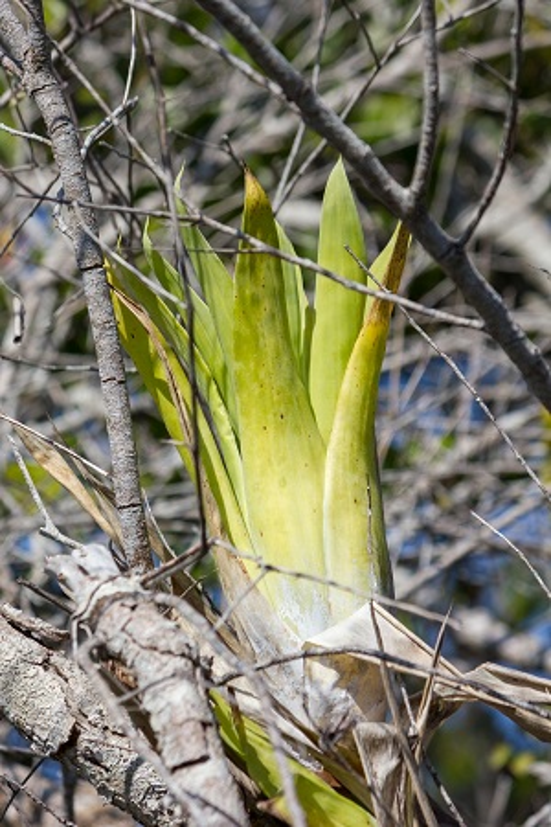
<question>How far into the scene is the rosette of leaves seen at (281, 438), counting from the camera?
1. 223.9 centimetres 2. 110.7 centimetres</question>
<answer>2</answer>
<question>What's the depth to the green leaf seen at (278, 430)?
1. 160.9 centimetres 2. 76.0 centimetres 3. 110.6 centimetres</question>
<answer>3</answer>
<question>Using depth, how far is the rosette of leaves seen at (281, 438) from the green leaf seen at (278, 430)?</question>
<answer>0.5 centimetres</answer>
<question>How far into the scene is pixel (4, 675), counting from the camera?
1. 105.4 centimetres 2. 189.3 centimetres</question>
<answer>1</answer>
